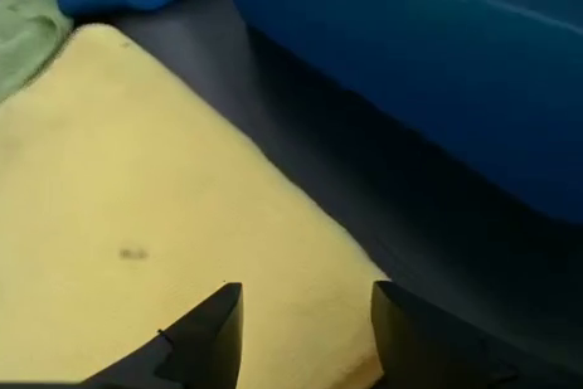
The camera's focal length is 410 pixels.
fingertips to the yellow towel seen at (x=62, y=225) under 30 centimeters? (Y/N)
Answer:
Y
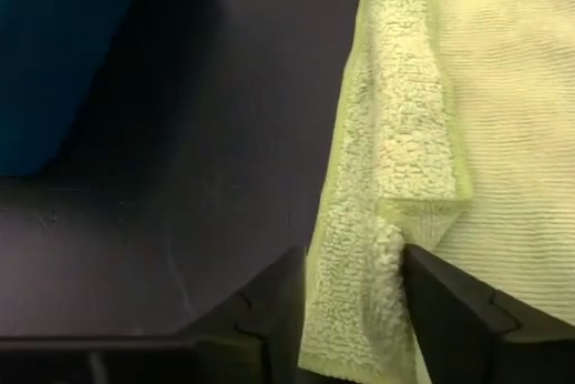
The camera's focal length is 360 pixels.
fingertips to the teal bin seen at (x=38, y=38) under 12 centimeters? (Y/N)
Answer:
N
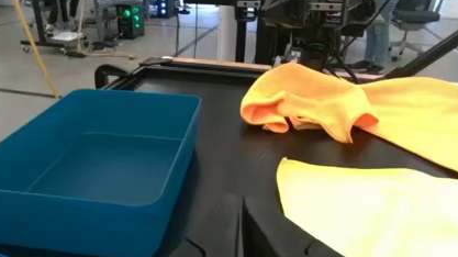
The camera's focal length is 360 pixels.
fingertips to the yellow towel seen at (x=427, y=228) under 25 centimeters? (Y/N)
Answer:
N
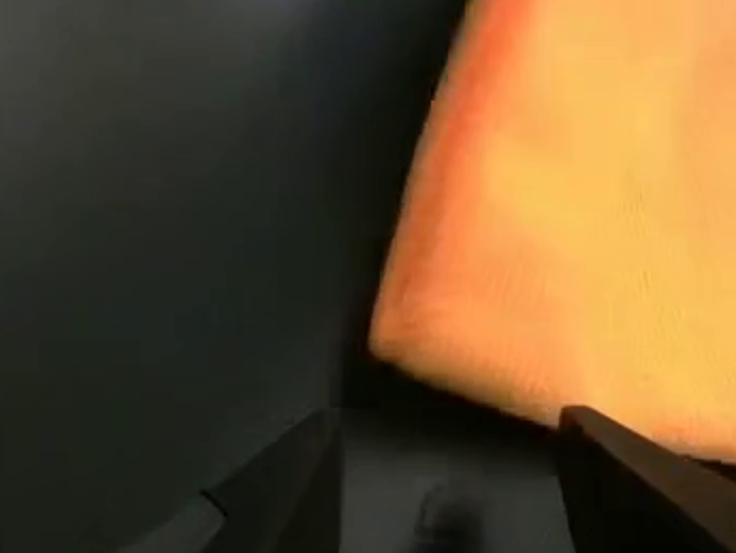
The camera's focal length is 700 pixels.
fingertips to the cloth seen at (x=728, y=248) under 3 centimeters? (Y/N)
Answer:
N
